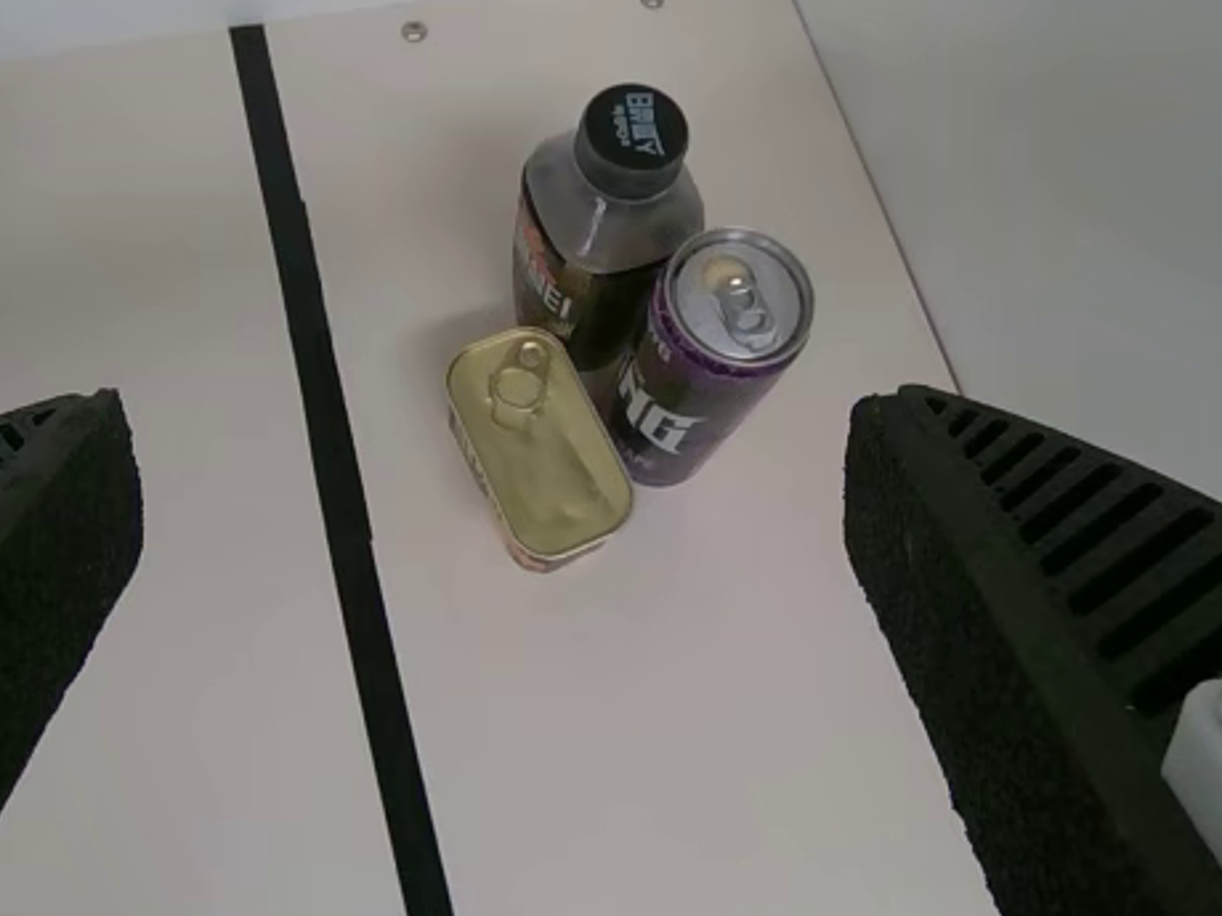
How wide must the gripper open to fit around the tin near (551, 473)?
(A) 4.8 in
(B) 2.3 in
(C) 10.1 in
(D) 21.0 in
B

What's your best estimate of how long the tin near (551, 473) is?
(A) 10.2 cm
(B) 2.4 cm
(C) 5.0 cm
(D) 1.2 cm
A

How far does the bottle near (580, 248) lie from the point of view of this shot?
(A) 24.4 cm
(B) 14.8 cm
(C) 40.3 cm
C

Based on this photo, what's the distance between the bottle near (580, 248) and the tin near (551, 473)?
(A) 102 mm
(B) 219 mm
A

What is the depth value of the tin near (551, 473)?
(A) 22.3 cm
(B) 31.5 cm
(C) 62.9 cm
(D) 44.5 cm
D

